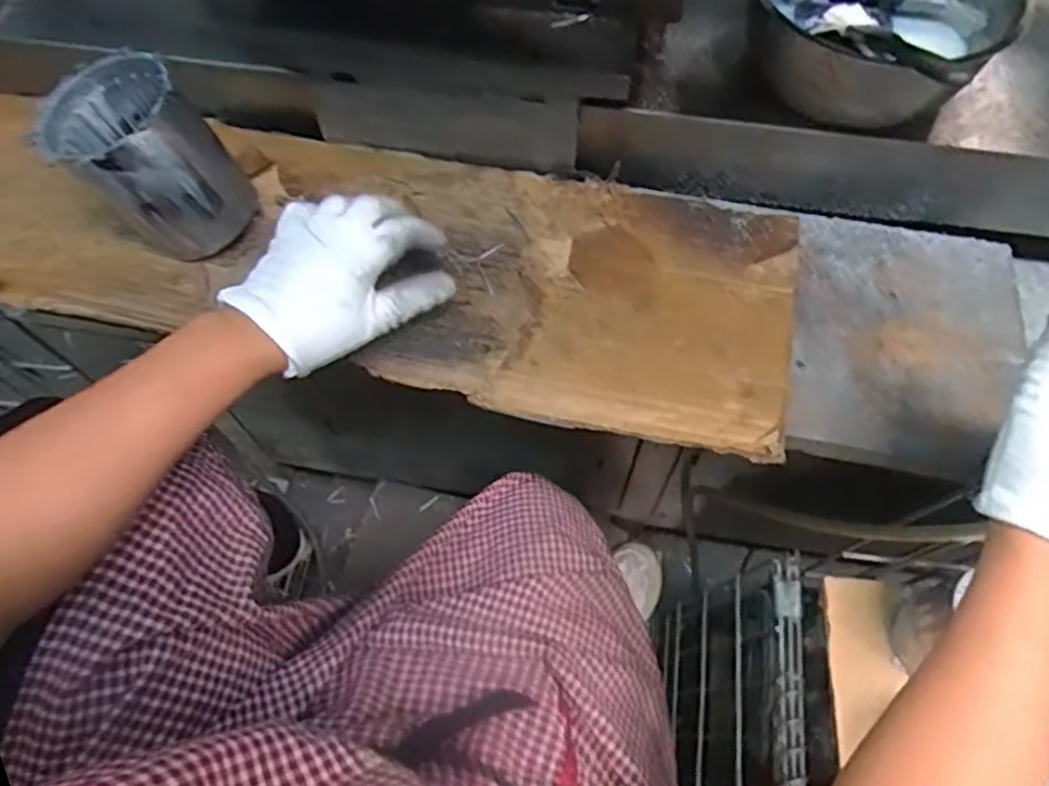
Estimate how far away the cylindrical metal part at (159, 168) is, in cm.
52.6
